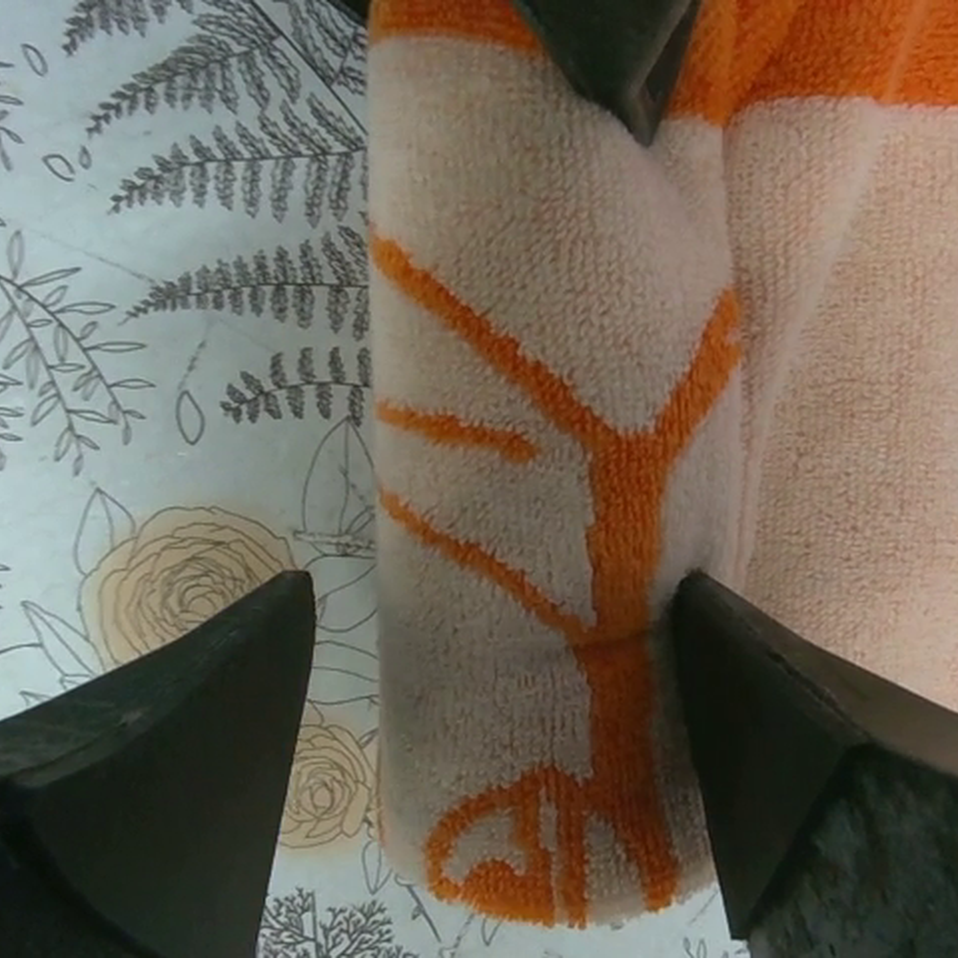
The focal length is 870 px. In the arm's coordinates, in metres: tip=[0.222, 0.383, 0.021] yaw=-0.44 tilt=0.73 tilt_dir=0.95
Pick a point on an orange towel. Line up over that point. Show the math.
Orange towel: pixel (879, 354)
Going straight down, the gripper lands at: (491, 590)
Offset right in the picture ≈ 0.071 m
Offset up in the picture ≈ 0.040 m
Picture right, in the arm's axes = (cos(yaw), sin(yaw)) = (cos(-0.44), sin(-0.44)) = (0.905, -0.426)
Picture up, in the arm's axes = (-sin(yaw), cos(yaw)) = (0.426, 0.905)
Move = offset right · picture right + offset up · picture up = 0.071 · (0.905, -0.426) + 0.040 · (0.426, 0.905) = (0.081, 0.006) m
Target = tip + move = (0.222, 0.383) + (0.081, 0.006) = (0.303, 0.389) m
Length of the move = √(0.081² + 0.006²) = 0.081 m
Already lined up (within 0.02 m)? 0.081 ≥ 0.02, so no
